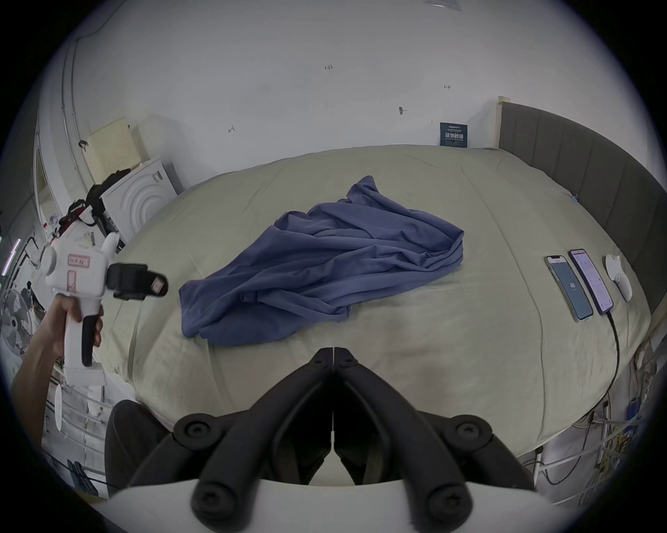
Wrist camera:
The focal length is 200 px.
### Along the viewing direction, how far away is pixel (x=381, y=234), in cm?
28.2

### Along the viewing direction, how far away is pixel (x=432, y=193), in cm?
41.5

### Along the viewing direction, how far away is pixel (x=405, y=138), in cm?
89.6

